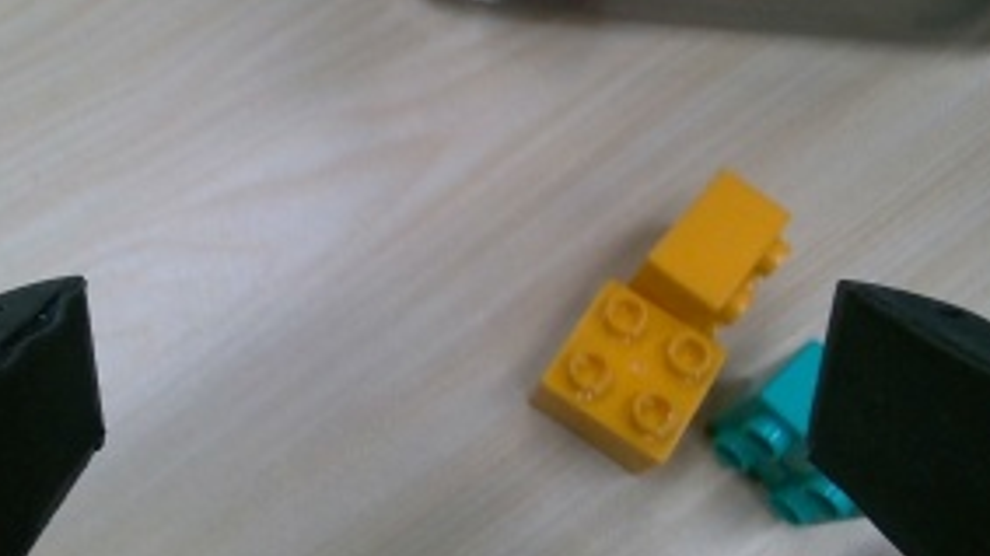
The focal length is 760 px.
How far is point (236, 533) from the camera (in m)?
0.18
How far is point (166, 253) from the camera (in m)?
0.21
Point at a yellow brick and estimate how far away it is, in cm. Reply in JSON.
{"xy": [624, 386], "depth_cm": 17.0}
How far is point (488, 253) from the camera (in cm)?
20.5
